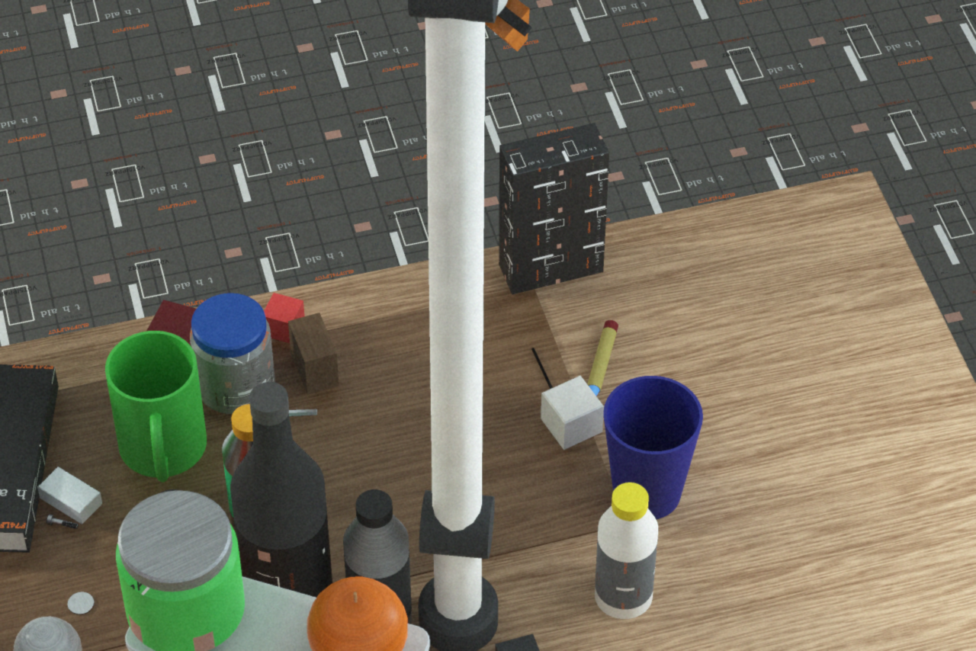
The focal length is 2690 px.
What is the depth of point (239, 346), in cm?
237.9
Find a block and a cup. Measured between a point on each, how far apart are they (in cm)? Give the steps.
Block: at (313, 353), depth ~ 243.6 cm
Cup: at (655, 430), depth ~ 237.6 cm
Gap across the image ~ 31.3 cm
Depth gap = 243.6 - 237.6 = 6.0 cm
Total distance = sqrt(gap across the image**2 + depth gap**2) = sqrt(31.3**2 + 6.0**2) = 31.9 cm
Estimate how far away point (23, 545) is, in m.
2.35
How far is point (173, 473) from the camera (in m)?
2.40
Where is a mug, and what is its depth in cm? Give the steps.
Location: (165, 421)
Edge pixels: (145, 331), (169, 475)
Span in pixels = sqrt((169 - 145)**2 + (475 - 331)**2) = 146 px
Physical span ~ 12.9 cm
Distance from the camera = focal length * physical span / span in pixels = 2690 * 12.9 / 146 = 237.7 cm
